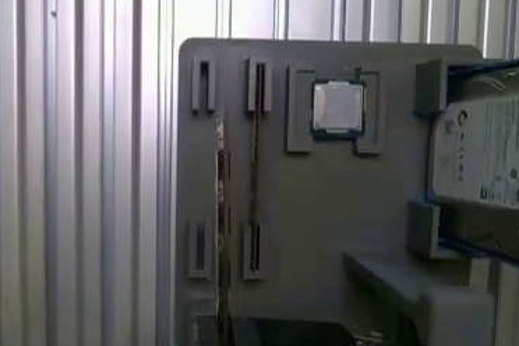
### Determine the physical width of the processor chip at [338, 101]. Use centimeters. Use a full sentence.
A grasp on the processor chip at [338, 101] requires a jaw opening of about 3.3 centimetres.

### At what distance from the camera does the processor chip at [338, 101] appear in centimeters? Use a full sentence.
The processor chip at [338, 101] lies at roughly 35.8 centimetres from the camera.

